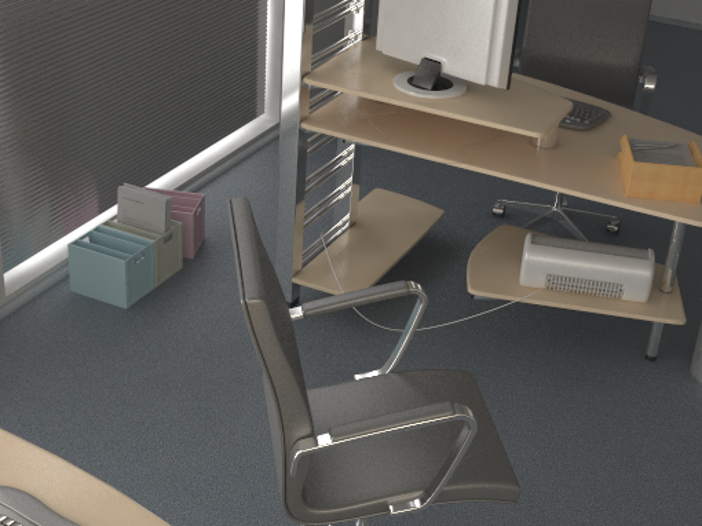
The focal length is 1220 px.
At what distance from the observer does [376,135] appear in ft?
13.3

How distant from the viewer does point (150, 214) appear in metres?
4.54

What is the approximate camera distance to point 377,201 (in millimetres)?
5009

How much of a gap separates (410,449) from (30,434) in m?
1.40

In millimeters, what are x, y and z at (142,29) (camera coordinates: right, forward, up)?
(-810, 4802, 905)

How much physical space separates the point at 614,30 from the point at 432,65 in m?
1.27

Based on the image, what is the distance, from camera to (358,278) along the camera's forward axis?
442cm

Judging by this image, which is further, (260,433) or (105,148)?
(105,148)

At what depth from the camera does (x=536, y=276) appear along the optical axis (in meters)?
4.10

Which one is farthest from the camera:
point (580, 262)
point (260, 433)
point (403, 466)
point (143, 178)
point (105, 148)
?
point (143, 178)

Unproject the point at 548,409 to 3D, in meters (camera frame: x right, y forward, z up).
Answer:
(0.65, 4.00, -0.48)

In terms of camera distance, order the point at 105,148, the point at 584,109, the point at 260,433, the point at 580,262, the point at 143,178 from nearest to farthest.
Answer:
the point at 260,433
the point at 580,262
the point at 584,109
the point at 105,148
the point at 143,178

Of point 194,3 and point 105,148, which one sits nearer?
point 105,148

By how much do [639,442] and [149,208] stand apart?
77.0 inches

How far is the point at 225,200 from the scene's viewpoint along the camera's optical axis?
5.25 meters

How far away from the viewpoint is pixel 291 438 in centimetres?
261

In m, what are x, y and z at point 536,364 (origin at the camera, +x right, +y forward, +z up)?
(0.65, 4.25, -0.35)

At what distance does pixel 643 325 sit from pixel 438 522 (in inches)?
57.1

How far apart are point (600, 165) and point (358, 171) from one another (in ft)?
3.57

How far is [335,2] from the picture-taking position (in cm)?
616

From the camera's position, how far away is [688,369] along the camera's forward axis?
4274 mm

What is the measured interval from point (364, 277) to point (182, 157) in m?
1.29

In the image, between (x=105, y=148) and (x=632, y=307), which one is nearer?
(x=632, y=307)
